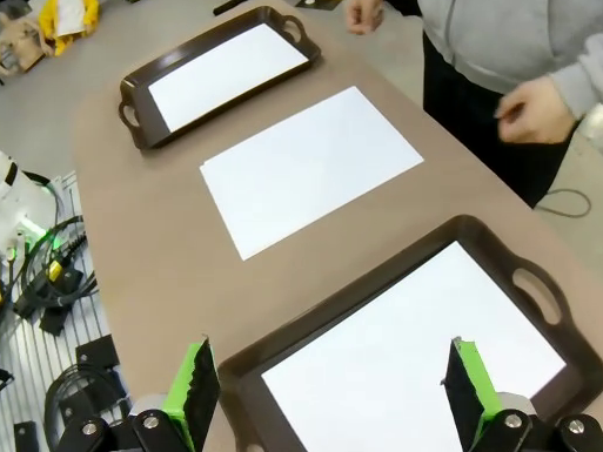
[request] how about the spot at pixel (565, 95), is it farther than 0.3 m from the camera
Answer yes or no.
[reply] Yes.
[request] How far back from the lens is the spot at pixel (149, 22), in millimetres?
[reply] Around 2998 mm.
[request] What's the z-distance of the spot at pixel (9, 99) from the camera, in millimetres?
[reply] Around 3076 mm.
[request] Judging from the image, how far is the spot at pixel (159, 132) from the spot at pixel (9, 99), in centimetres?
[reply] Around 343.8 cm.
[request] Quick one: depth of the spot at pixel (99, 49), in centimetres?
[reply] Around 298.5 cm.
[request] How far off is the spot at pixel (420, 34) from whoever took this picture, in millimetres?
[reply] Around 2156 mm.
